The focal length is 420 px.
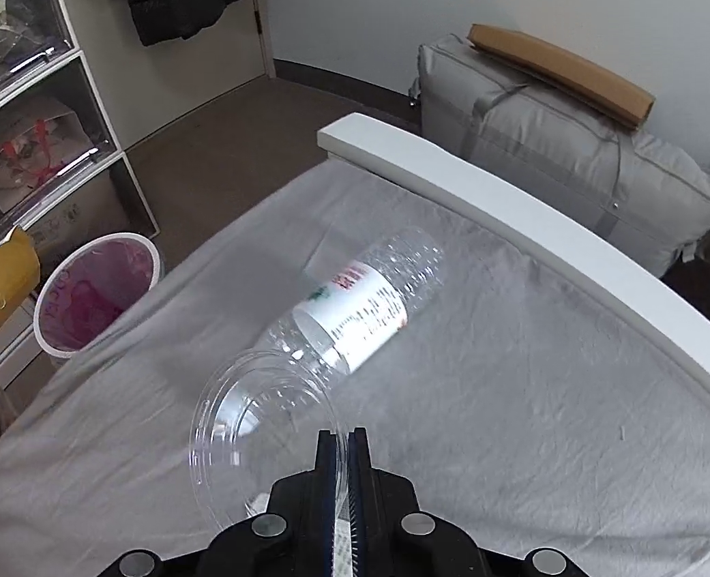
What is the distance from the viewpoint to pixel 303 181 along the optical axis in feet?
1.48

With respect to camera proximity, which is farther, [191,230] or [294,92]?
[294,92]

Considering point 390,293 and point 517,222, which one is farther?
point 517,222

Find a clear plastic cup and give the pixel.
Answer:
(264,426)

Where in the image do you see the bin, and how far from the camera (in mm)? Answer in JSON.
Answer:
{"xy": [97, 290], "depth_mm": 721}

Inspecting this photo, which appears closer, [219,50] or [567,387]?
[567,387]

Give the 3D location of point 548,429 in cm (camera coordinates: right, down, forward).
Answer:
(14.9, 10.3, 28.3)

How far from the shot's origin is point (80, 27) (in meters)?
0.91

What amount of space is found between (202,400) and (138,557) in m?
0.26

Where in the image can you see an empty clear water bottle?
(353, 310)

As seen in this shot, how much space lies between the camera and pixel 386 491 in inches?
3.52

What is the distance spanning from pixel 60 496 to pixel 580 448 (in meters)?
0.42

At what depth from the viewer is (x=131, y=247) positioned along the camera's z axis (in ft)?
2.23

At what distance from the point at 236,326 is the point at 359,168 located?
236 millimetres

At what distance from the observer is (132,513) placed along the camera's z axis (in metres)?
0.25

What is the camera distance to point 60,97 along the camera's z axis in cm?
69.2

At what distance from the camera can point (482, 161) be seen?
83.1 cm

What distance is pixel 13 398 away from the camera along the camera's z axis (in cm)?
77.2

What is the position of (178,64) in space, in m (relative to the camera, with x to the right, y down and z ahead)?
(-0.628, -0.847, 1.292)

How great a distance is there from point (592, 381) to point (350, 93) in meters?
1.43
